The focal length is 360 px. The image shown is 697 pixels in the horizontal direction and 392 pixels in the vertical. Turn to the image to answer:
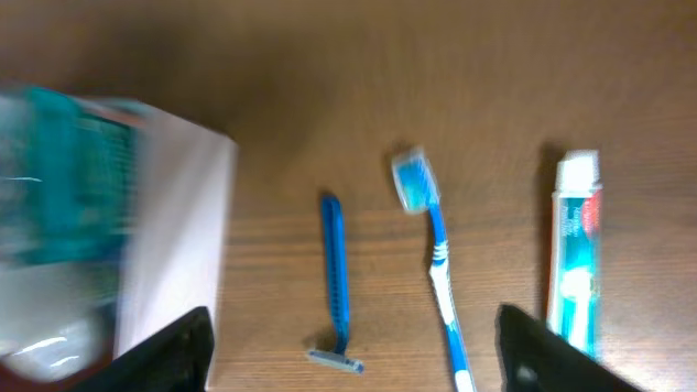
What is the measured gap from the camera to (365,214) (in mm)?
248

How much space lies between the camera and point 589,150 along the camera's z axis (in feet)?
0.74

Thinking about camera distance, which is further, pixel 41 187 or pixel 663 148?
pixel 663 148

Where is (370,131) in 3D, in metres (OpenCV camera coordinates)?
(0.015, -0.045, 0.249)

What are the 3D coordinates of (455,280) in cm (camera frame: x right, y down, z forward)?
(7.0, 5.6, 23.6)

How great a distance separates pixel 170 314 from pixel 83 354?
0.142 ft

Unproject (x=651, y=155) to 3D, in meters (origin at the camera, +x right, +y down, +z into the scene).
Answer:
(0.186, -0.025, 0.218)

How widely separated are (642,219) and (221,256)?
28.0 cm

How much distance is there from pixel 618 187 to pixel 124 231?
284 mm

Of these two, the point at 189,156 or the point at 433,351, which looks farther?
the point at 433,351

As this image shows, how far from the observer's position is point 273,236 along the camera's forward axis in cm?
25.9

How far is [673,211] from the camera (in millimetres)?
215

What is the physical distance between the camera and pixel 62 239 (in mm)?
155

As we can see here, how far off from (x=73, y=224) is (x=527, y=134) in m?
0.26

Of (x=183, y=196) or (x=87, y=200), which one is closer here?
(x=87, y=200)

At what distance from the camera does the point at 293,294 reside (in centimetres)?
25.5

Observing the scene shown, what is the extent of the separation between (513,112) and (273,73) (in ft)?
0.56

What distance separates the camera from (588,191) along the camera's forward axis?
0.20m

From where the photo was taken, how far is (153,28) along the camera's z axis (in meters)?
0.28

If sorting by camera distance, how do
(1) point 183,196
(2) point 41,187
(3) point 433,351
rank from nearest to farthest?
(2) point 41,187 → (1) point 183,196 → (3) point 433,351

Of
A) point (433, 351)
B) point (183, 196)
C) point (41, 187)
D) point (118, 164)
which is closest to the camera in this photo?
point (41, 187)

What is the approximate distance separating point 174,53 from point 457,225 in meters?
0.25

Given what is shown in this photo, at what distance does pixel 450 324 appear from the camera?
0.742ft
